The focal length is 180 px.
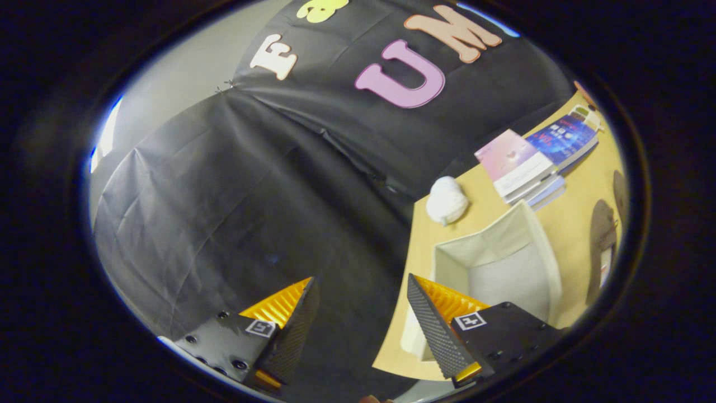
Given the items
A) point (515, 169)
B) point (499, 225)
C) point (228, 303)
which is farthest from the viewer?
point (228, 303)

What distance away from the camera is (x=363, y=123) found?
734 millimetres

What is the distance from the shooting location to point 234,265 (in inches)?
18.41

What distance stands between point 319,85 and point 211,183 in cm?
64.5

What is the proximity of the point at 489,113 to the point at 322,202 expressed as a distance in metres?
0.79

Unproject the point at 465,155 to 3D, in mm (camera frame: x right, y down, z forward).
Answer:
(455, -272, 691)

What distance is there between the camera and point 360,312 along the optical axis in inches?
22.86

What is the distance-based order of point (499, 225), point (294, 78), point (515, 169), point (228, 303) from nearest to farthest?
1. point (499, 225)
2. point (515, 169)
3. point (228, 303)
4. point (294, 78)

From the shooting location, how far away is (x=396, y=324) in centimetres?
46.5

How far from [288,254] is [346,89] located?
780 mm

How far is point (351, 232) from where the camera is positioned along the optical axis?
703 mm

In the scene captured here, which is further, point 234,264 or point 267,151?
point 267,151

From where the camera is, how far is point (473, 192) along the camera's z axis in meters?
0.54

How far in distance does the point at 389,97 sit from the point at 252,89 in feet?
2.41

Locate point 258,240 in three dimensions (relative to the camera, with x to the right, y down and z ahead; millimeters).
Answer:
(-348, 122, 539)

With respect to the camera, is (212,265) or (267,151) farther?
(267,151)

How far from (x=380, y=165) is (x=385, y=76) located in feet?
1.62

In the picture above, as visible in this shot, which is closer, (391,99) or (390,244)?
(391,99)

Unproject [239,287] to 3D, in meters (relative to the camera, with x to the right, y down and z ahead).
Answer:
(-0.403, 0.298, 0.449)

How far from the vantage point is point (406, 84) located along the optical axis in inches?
21.11

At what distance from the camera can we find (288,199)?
2.065 feet

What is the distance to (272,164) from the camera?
63.8 cm

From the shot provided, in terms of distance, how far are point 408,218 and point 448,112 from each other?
60.8cm
